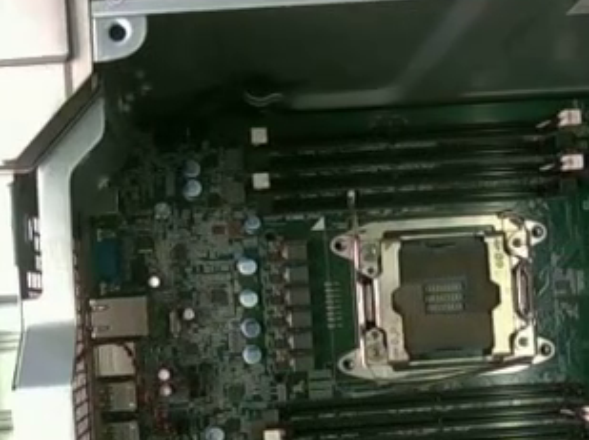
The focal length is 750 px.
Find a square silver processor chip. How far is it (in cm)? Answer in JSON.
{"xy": [443, 282], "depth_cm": 35.3}
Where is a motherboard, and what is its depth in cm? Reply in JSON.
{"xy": [418, 349], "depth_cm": 35.2}
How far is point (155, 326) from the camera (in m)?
0.354
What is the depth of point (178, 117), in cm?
34.4
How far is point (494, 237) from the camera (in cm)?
35.1
